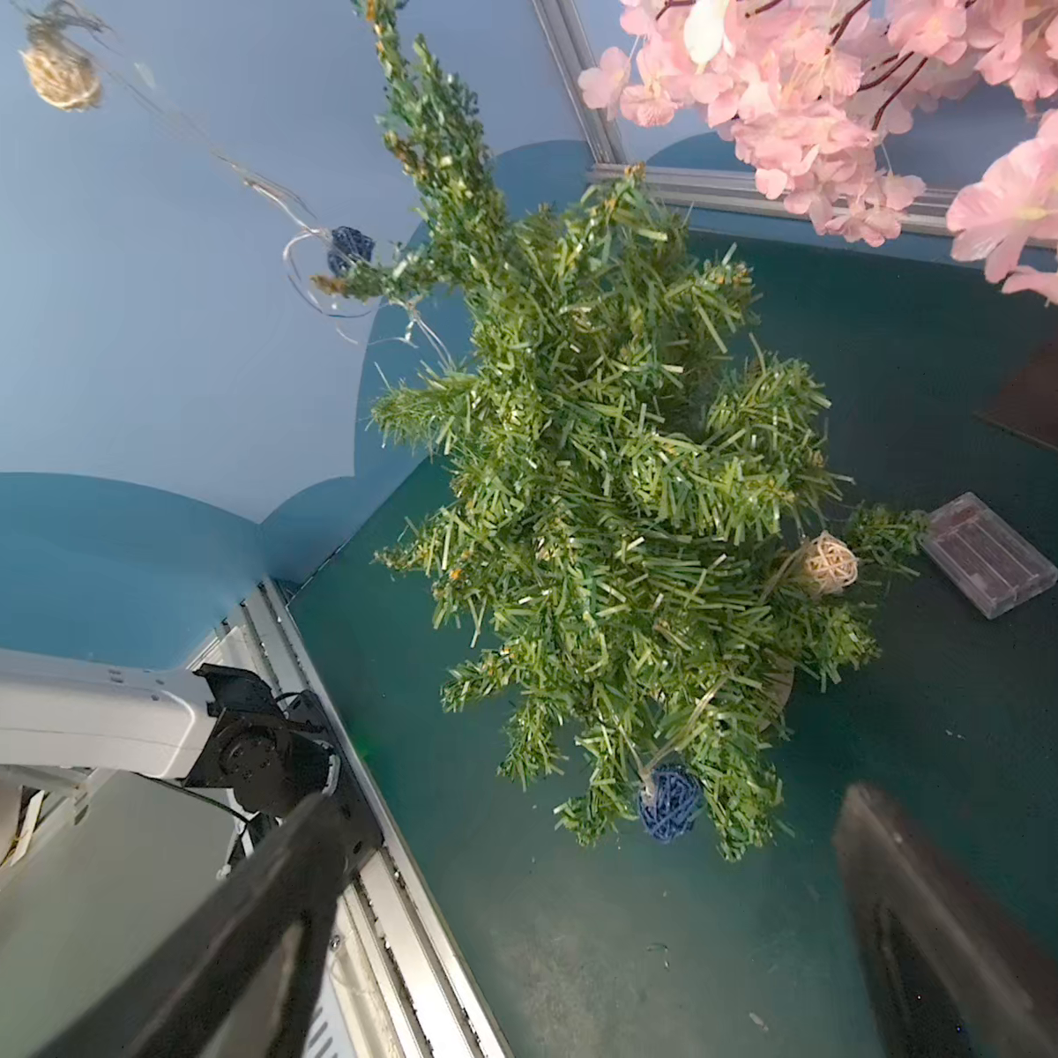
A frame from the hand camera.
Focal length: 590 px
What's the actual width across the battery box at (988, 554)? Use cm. 5.9 centimeters.
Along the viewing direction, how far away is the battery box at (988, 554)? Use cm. 42.5 centimeters.
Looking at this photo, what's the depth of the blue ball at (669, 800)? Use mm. 290 millimeters.
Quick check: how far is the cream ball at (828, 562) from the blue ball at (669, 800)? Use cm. 13.5 centimeters.
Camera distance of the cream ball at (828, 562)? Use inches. 11.8 inches.
